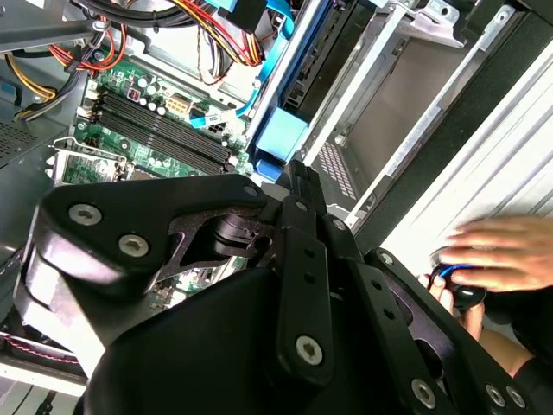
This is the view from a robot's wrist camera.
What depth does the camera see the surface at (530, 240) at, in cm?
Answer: It's 36.4 cm away.
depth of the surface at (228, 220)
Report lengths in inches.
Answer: It's 4.3 in away.
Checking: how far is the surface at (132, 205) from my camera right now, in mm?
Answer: I'd estimate 81 mm.
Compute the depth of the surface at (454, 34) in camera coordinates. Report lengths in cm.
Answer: About 16.7 cm.
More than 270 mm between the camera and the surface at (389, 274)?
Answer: No.
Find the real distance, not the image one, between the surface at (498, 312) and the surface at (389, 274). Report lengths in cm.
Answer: Roughly 55.0 cm.
